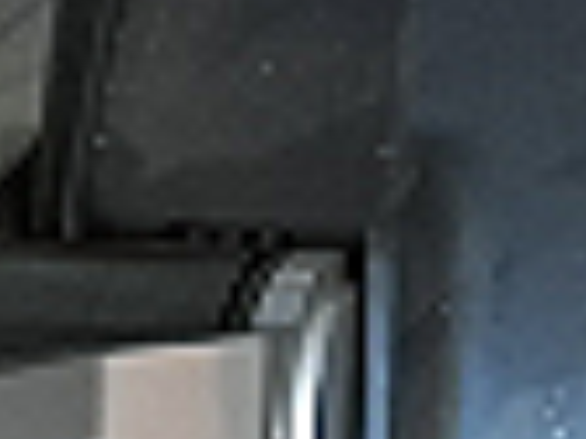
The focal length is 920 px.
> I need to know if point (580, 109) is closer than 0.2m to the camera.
No.
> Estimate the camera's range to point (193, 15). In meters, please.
About 0.507m.
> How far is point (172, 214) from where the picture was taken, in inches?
About 18.9in.
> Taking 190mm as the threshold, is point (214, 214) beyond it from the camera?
Yes.
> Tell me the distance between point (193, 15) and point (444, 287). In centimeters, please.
About 21.3cm.
